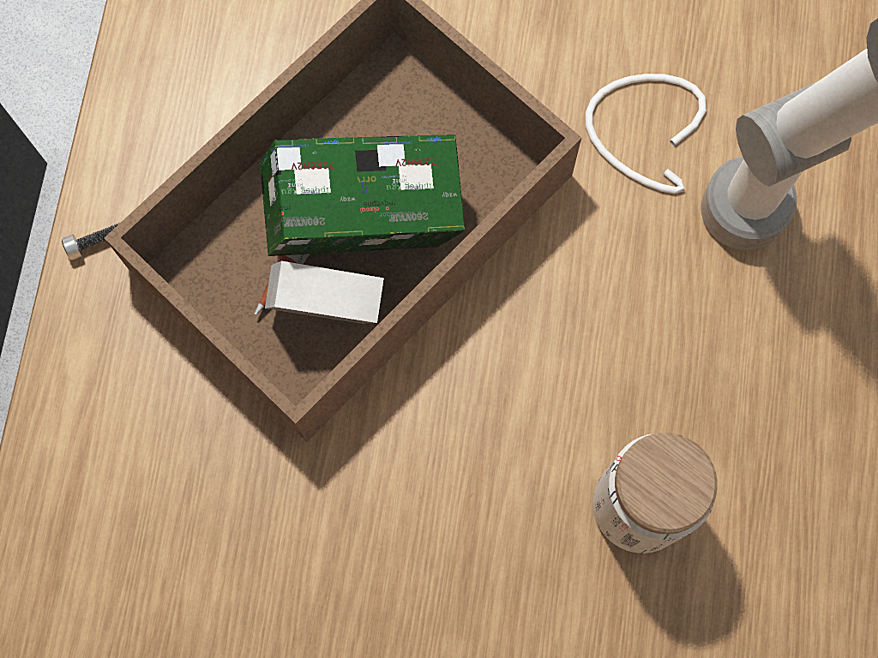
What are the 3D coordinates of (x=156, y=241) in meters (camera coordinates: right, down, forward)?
(-0.219, -0.068, 0.991)

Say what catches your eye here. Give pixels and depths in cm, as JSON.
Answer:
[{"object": "block", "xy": [324, 292], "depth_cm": 93.4}, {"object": "jar", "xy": [655, 493], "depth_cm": 83.7}]

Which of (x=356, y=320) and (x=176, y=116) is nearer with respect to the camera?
(x=356, y=320)

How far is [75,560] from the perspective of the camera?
952mm

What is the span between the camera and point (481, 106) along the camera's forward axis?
103.9 centimetres

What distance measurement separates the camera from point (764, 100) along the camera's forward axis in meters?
1.045

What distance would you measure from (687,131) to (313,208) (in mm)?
322

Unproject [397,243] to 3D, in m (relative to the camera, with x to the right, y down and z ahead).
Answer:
(-0.032, -0.065, 0.972)

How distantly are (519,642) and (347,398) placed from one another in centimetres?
22.1

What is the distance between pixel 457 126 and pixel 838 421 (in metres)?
0.378

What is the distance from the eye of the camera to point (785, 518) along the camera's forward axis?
0.957 meters

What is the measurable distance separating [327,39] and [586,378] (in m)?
0.326

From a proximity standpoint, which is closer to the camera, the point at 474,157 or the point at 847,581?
the point at 847,581

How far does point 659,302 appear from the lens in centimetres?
100.1

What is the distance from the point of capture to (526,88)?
3.442 ft

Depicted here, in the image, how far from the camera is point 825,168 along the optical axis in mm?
1030

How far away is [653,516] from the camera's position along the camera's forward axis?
0.833 metres

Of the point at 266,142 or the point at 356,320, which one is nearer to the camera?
the point at 356,320
